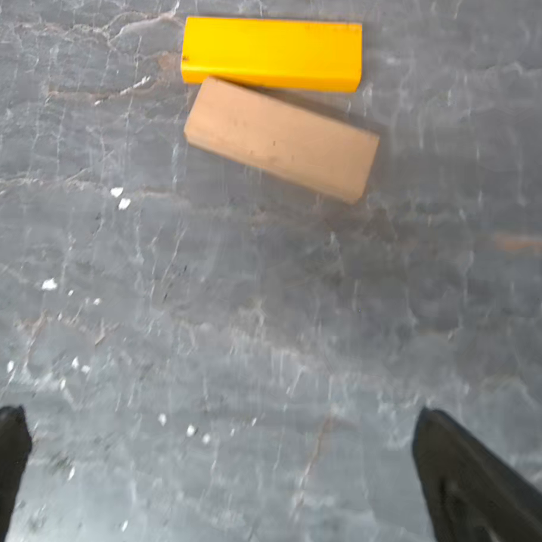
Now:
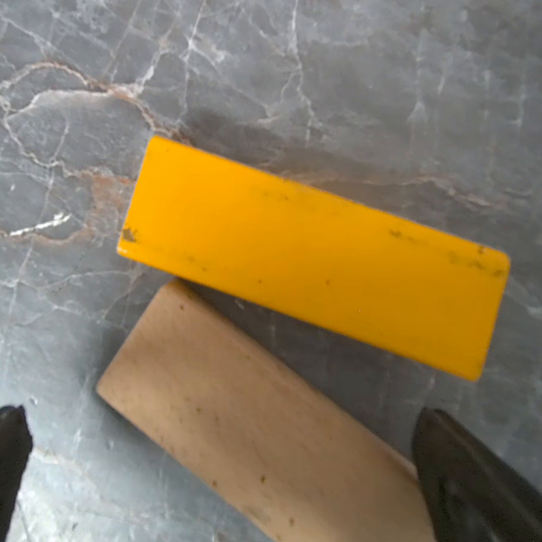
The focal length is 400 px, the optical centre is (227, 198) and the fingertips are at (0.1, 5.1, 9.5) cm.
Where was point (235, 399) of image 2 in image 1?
[252, 114]
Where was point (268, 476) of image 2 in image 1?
[276, 141]
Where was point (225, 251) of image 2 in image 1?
[232, 54]
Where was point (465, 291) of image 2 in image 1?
[344, 43]
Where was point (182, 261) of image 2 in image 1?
[213, 64]
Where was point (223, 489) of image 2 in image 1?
[256, 154]
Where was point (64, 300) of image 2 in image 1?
[154, 116]
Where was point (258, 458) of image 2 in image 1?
[269, 135]
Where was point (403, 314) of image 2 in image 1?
[319, 59]
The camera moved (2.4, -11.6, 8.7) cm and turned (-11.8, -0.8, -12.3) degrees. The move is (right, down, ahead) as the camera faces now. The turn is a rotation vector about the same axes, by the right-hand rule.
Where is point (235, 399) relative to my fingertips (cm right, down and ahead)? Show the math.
Same point in image 1: (252, 114)
Lens distortion: small
Without the rotation = (252, 114) rotated by (11.8, 0.8, 12.3) degrees = (287, 32)
Parallax in y = 32 - 399 = -367 px
Pixels from centre = 32 - 198 = -166 px
Depth = (focal length * move down - pixels from centre * move ahead) / parallax = (400 * (-11.6) - (-166) * 8.7) / (-367) = (-4640 - (-1444.2)) / (-367) = -3195.8 / (-367) = 8.7 cm
Right of the camera: about 0.2 cm
Down from the camera: about 4.1 cm
Offset = (right, down, depth) - fingertips = (0.2, 4.1, 8.7) - (0.1, 5.1, 9.5) = (0.1, -1.0, -0.8) cm
Between the fingers? maybe
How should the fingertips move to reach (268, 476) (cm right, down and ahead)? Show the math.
Same point in image 1: (276, 141)
Lens distortion: small
Without the rotation = (276, 141) rotated by (11.8, 0.8, 12.3) degrees = (305, 67)
Parallax in y = 67 - 476 = -409 px
Pixels from centre = 67 - 198 = -131 px
Depth = (focal length * move down - pixels from centre * move ahead) / parallax = (400 * (-11.6) - (-131) * 8.7) / (-409) = (-4640 - (-1139.7)) / (-409) = -3500.3 / (-409) = 8.6 cm
Right of the camera: about 0.9 cm
Down from the camera: about 5.6 cm
Offset = (right, down, depth) - fingertips = (0.9, 5.6, 8.6) - (0.1, 5.1, 9.5) = (0.8, 0.5, -0.9) cm
Between the fingers? yes
